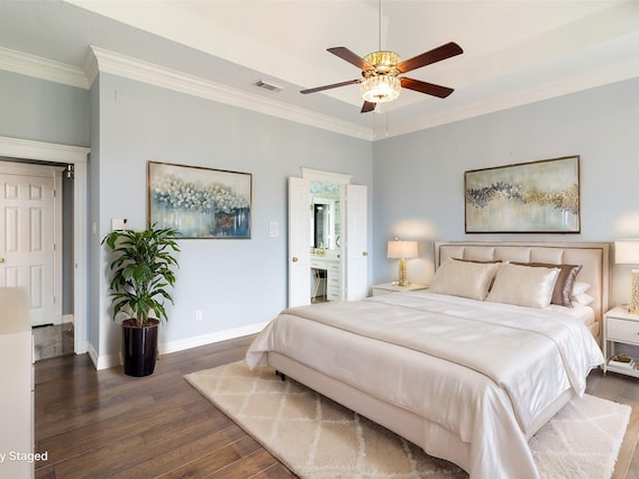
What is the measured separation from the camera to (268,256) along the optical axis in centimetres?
469

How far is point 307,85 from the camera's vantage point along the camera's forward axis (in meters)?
4.14

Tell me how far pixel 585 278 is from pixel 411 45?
308cm

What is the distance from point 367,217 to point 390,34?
105 inches

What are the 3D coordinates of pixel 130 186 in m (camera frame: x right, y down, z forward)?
(-1.89, -0.53, 3.52)

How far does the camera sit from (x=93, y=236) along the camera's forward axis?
3559mm

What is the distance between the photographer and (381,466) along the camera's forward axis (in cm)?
203

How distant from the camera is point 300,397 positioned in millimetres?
2840

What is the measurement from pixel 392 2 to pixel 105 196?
11.2 ft

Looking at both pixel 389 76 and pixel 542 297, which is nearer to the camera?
pixel 389 76

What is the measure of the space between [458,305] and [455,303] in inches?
4.3

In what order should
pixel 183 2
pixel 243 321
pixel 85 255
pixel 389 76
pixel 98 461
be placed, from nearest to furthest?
pixel 98 461
pixel 389 76
pixel 183 2
pixel 85 255
pixel 243 321

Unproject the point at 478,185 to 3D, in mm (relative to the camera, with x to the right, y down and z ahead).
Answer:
(2037, -693, 4702)

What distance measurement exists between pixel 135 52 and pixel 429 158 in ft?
12.7

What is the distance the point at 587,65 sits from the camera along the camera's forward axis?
362cm

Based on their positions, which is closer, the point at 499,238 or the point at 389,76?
the point at 389,76

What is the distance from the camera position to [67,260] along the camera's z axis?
16.5 ft

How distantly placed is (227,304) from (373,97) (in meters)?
2.87

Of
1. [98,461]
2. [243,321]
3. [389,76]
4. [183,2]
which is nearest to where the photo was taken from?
[98,461]

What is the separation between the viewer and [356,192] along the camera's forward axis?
5600 millimetres

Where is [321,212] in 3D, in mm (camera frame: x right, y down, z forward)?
(37, -580, 7704)

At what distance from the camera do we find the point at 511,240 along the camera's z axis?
4.41 m

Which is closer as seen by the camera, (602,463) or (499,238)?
(602,463)
